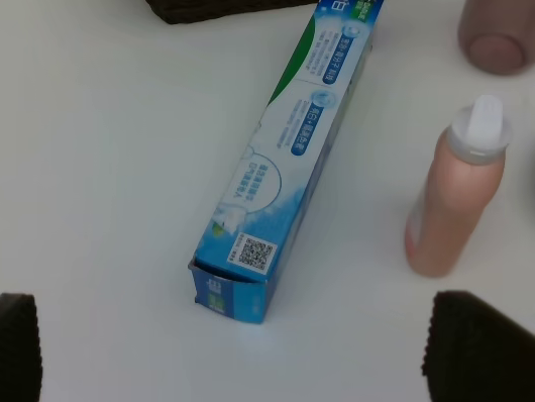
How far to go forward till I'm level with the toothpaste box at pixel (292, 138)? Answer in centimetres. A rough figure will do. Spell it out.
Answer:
Twenty-three centimetres
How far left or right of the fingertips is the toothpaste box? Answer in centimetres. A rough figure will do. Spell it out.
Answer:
Right by four centimetres
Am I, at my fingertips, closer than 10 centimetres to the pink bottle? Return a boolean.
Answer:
False
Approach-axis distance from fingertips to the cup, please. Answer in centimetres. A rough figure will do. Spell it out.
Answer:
Thirty-two centimetres
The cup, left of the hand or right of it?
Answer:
Right
